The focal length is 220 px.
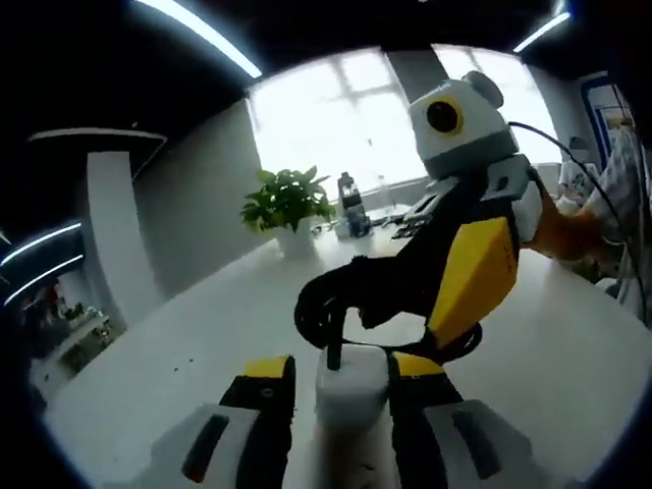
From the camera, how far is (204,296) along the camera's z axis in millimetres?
628

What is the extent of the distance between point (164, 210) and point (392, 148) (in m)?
3.058

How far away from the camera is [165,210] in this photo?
228.5 centimetres

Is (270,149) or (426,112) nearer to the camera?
(426,112)

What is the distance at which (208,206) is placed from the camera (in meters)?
2.234

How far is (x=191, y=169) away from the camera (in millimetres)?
2118

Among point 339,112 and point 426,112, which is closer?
point 426,112

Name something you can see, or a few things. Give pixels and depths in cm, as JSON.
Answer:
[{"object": "broad white table", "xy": [173, 346], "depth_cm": 31.7}, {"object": "white pot", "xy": [296, 241], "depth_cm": 77.0}, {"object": "dark bottle", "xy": [351, 209], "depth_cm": 75.2}]

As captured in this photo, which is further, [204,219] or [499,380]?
[204,219]

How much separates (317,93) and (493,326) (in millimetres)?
2455

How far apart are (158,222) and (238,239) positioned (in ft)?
4.969

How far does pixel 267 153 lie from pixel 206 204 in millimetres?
984

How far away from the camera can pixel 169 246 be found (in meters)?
2.426

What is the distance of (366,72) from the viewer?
66.40 inches

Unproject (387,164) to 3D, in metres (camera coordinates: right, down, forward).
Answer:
(0.525, -0.923, 2.009)

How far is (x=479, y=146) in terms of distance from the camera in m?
0.102

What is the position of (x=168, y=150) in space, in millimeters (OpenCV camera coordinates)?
(-2329, -1465, 2046)

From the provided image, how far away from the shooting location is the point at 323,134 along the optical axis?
195.6 centimetres
